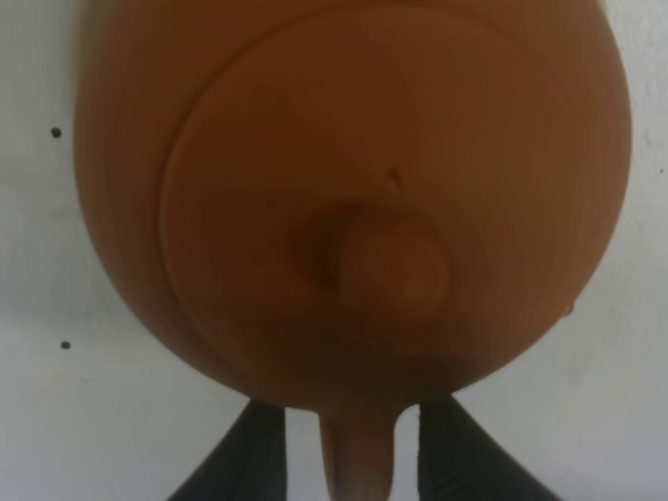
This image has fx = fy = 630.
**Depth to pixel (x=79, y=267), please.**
About 16.3 centimetres.

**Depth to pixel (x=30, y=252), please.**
About 16.0 centimetres.

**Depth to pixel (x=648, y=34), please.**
About 14.5 centimetres.

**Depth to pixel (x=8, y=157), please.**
About 14.6 centimetres.

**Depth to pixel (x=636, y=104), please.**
About 15.3 centimetres.

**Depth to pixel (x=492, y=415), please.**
About 20.6 centimetres.

